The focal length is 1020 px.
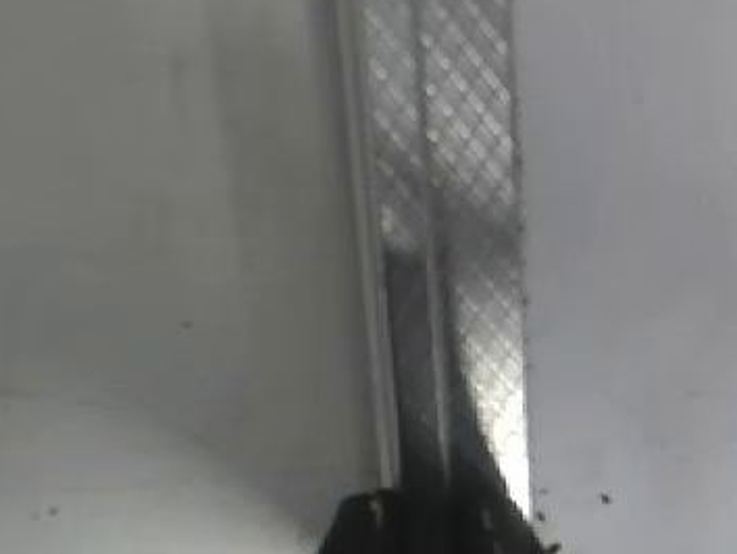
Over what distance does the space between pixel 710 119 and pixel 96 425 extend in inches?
2.96

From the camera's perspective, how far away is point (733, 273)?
0.117 m

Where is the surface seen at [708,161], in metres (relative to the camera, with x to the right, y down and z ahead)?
(0.038, -0.013, 0.113)

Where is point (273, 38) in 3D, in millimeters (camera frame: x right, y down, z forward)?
(-9, -24, 103)

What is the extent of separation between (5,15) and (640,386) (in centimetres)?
7.9

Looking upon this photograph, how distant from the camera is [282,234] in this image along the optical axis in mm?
109

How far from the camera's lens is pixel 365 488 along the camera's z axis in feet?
0.393

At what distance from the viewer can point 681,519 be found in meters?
0.126

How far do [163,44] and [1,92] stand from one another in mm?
17

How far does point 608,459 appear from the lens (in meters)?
0.122

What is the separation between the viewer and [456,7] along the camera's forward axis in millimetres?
103

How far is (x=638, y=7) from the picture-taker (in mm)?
107

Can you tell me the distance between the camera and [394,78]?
10.3 centimetres

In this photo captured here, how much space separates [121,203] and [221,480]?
3.4 centimetres

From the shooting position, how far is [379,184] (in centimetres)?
10.5

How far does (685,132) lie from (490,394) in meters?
0.036

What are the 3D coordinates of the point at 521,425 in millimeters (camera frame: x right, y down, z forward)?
(17, 17, 114)
